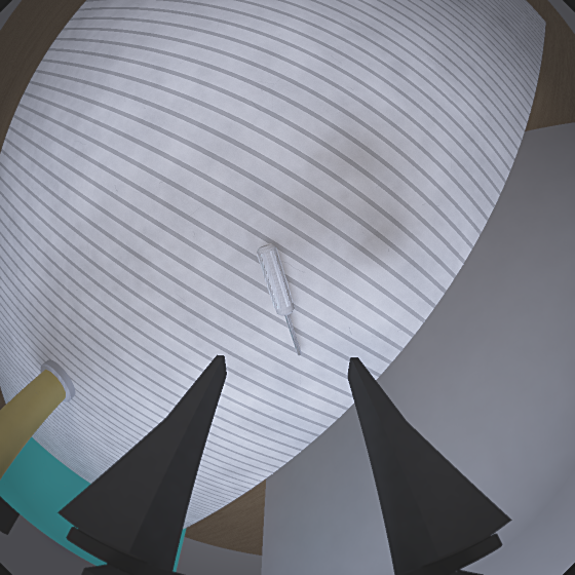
Compute the depth of pixel (x=532, y=166) in camera coordinates. In millimetres, please. No need to be exact. 461 mm
Estimate depth: the screwdriver at pixel (x=277, y=285). In millimetres, please. No need to be exact. 246 mm
For this image, determine the depth of pixel (x=196, y=51). In millimetres, please. No need to be exact. 182 mm
Depth check: which is nearer the camera, pixel (x=232, y=342) or pixel (x=512, y=348)? pixel (x=232, y=342)
How far is it from the screwdriver at pixel (x=277, y=285) over to pixel (x=312, y=76)? In millimetres, please. No need to be exact. 234 mm
How much distance separates the camera from pixel (x=312, y=76)? In millimetres, please. No need to be exact. 198 mm
Where along the depth axis is pixel (x=480, y=309), counting from the camera? In millimetres, please. No need to be exact. 530 mm
Estimate the true distance between pixel (x=304, y=514) and pixel (x=532, y=166). In millimetres, please. No need to be exact. 1428 mm
